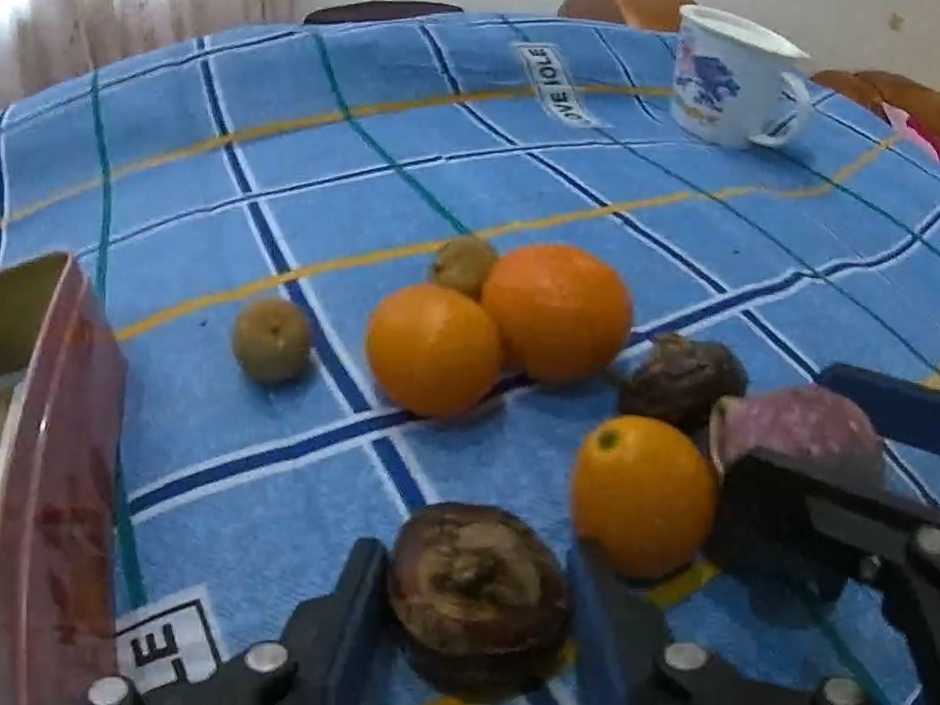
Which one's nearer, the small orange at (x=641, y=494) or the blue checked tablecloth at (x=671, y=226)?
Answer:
the small orange
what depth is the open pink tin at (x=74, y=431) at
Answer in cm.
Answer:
11.3 centimetres
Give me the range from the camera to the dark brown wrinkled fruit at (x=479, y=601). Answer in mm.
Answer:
101 millimetres
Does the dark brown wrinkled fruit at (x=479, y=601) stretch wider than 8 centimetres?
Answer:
nope
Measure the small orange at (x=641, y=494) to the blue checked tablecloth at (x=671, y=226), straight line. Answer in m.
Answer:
0.177 metres
